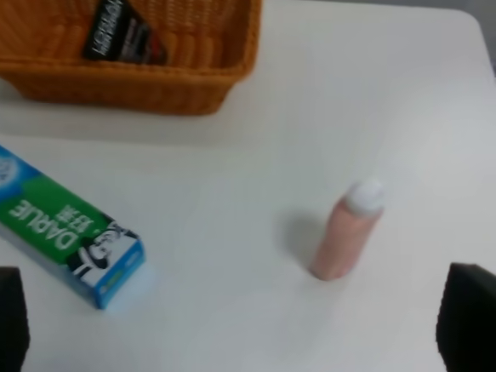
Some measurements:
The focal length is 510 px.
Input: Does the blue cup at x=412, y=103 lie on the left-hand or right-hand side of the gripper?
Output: Not visible.
Input: Side offset from my fingertips to the pink bottle at x=347, y=231? In millimeters, please.
Output: Right: 93 millimetres.
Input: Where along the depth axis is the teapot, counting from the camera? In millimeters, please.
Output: No teapot in this image.
